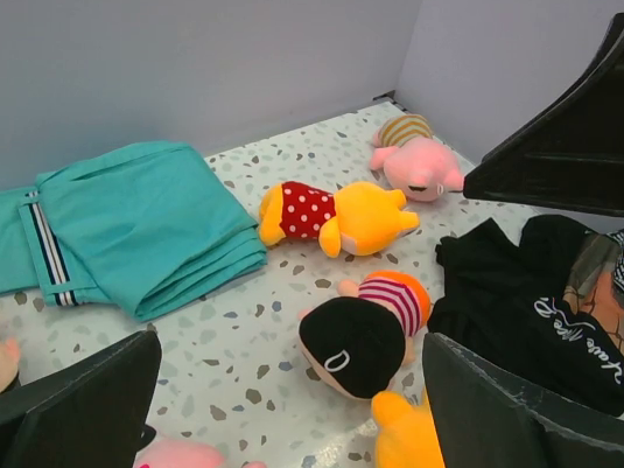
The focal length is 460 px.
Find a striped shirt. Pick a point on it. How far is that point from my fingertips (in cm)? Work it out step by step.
Where the fingertips would meet: pixel (290, 343), depth: about 14.8 cm
Striped shirt: pixel (397, 131), depth: about 74.4 cm
Forward = object depth - fingertip depth = 74.4 - 14.8 = 59.6 cm
Right of the fingertips: about 14.2 cm
Down from the fingertips: about -24.9 cm
Total distance = sqrt(forward^2 + right^2 + down^2) = sqrt(59.6^2 + 14.2^2 + (-24.9)^2) = 66.1 cm
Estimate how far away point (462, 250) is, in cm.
63.3
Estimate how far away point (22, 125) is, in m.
0.554
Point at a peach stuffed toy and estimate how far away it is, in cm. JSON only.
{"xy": [420, 166], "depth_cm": 66.3}
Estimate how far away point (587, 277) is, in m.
0.583
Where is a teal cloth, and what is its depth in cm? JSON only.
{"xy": [151, 232], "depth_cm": 54.1}
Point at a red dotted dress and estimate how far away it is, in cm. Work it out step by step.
Position in the image: (309, 209)
Opposite edges: (283, 209), (335, 210)
Apparent size = sqrt((335 - 283)^2 + (210 - 209)^2) = 52 px
Physical size: about 6.8 cm
Distance = focal length * physical size / apparent size = 460 * 6.8 / 52 = 60.2 cm
